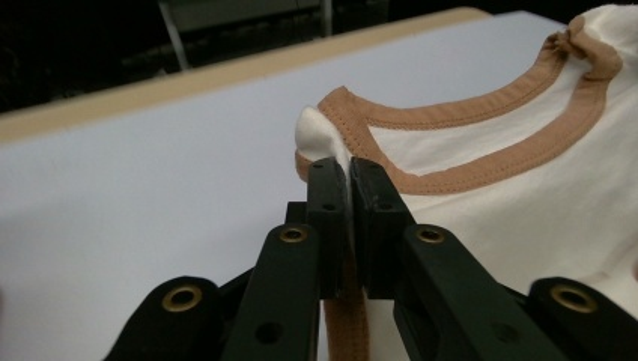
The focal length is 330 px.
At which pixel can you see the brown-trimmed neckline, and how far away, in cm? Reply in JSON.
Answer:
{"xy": [482, 128], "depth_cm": 12.7}

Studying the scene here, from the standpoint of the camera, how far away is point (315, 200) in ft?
0.269

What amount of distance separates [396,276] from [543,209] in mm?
68

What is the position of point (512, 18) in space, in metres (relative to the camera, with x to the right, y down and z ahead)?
(0.277, -0.233, 0.464)

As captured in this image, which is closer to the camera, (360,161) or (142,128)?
(360,161)

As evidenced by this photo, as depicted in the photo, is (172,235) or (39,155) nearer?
(172,235)

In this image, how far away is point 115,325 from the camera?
0.179 meters

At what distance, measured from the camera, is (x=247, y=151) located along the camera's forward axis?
0.278 m

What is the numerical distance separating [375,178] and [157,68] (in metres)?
1.695

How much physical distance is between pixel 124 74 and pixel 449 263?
164.1cm

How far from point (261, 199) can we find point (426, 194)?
0.508 ft

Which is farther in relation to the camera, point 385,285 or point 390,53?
point 390,53

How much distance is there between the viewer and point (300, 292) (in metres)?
0.055

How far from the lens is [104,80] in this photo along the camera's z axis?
1.338 m

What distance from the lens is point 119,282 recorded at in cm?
19.7

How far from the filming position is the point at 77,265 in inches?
8.13

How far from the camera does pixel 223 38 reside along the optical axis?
5.561ft

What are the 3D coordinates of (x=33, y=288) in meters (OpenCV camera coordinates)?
(-0.173, 0.065, 0.197)
